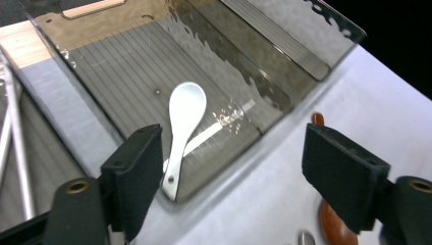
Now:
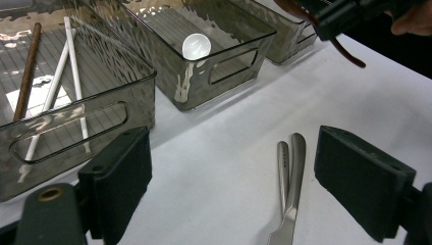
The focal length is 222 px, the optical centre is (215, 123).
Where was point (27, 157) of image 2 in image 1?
out of view
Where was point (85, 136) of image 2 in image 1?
out of view
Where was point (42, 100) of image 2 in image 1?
out of view
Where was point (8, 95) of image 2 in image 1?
out of view
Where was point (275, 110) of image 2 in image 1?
[282, 193]
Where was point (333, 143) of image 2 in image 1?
on the gripper
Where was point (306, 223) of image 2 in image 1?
out of view
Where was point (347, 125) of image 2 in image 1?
hidden
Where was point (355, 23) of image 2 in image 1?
moved
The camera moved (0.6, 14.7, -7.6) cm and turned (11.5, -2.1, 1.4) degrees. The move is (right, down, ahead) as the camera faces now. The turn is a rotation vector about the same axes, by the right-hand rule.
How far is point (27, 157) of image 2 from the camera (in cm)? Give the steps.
Same point in image 1: out of view, so can't triangulate
Depth ≈ 19.7 cm
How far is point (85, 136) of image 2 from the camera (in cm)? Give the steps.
Same point in image 1: out of view, so can't triangulate
Depth ≈ 22.2 cm
